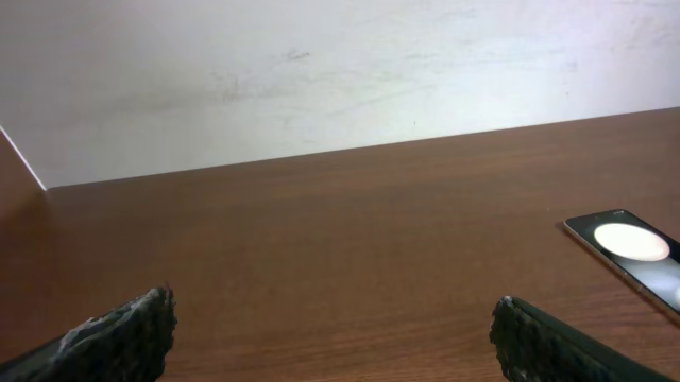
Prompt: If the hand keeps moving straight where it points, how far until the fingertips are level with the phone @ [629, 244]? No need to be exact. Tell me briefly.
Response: The approach-axis offset between the TCP and the phone @ [629, 244] is 202 millimetres.

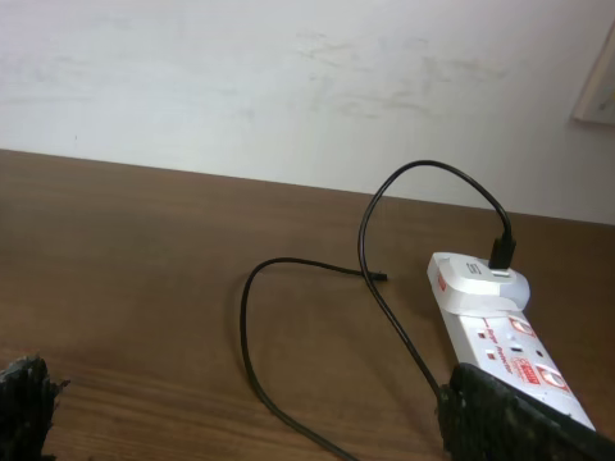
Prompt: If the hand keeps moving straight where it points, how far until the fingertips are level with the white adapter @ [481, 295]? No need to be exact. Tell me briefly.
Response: The approach-axis offset between the TCP and the white adapter @ [481, 295] is 214 millimetres.

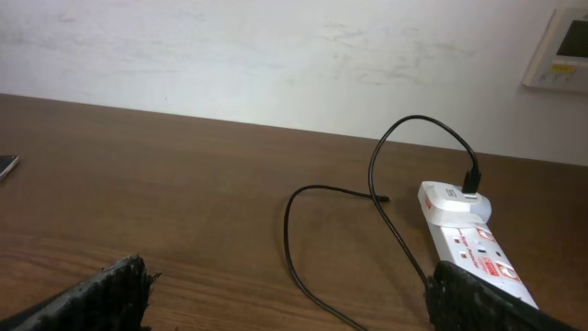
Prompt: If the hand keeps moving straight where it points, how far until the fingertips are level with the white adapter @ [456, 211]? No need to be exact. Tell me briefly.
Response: The approach-axis offset between the TCP and the white adapter @ [456, 211] is 214 millimetres.

